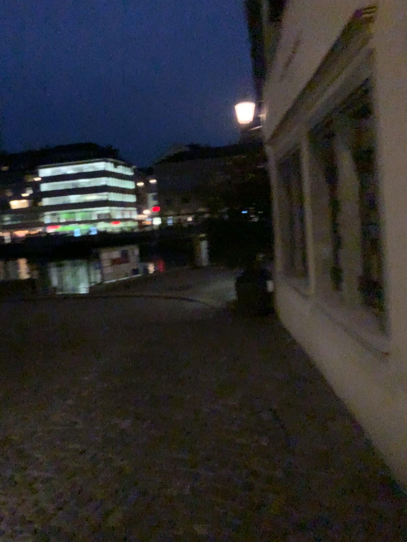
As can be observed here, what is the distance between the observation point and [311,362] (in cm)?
454

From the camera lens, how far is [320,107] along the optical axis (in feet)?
11.6

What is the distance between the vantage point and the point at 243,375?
425 cm

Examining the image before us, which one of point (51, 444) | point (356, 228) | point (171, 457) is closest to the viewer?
point (171, 457)

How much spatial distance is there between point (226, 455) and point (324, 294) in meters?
2.21

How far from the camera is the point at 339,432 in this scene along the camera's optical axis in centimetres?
296

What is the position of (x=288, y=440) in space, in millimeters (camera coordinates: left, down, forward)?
(-546, 1119, 2891)

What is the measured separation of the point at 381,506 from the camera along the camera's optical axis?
84.5 inches

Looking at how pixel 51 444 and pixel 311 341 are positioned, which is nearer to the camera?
pixel 51 444

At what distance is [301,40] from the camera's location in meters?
4.11

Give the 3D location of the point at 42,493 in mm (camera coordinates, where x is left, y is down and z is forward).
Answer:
(864, 1232, 2445)

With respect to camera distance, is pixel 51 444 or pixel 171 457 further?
pixel 51 444

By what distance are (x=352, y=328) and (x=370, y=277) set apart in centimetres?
38

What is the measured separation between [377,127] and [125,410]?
8.71 feet

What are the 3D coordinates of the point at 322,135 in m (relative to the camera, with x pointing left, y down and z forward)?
(-1.02, -1.11, 3.87)

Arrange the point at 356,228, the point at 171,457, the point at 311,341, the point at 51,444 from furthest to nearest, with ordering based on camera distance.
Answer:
1. the point at 311,341
2. the point at 356,228
3. the point at 51,444
4. the point at 171,457

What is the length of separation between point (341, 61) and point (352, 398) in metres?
2.30

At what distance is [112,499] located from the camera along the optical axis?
2346 millimetres

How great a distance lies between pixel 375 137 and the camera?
2.79 metres

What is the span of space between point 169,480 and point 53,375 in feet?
8.14

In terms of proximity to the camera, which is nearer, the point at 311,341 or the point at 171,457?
the point at 171,457

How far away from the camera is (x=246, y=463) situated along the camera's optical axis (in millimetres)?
2625

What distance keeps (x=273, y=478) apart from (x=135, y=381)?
205 centimetres
